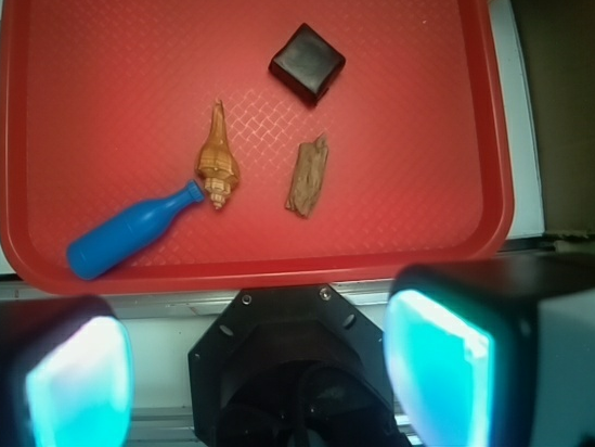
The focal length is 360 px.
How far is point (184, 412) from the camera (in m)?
0.272
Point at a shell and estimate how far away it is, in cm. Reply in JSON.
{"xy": [216, 158], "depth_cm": 26.3}
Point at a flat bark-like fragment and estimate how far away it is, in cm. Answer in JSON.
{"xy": [308, 179], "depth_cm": 27.5}
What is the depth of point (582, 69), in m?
0.246
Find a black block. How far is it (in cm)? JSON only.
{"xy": [308, 63], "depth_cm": 27.1}
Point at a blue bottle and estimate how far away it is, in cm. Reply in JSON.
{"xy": [132, 233], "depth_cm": 25.4}
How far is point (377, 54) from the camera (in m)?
0.294
